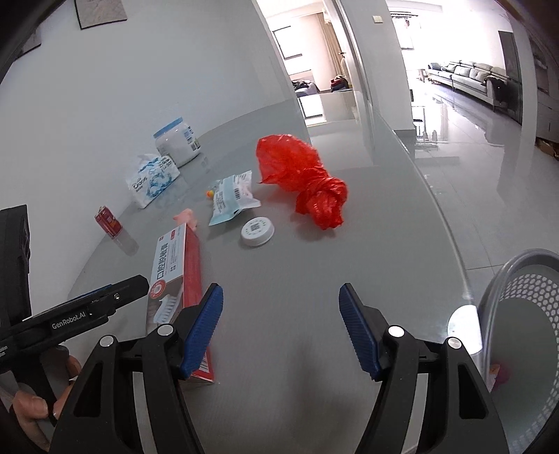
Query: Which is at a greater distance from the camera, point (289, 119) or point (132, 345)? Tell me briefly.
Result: Comparing how far point (289, 119) and point (132, 345) are from the camera, the farther is point (289, 119).
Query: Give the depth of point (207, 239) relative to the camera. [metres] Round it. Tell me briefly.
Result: The z-distance from the camera to point (207, 239) is 0.30 m.
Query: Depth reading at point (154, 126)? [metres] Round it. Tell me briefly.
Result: In camera coordinates, point (154, 126) has a depth of 0.73 m.
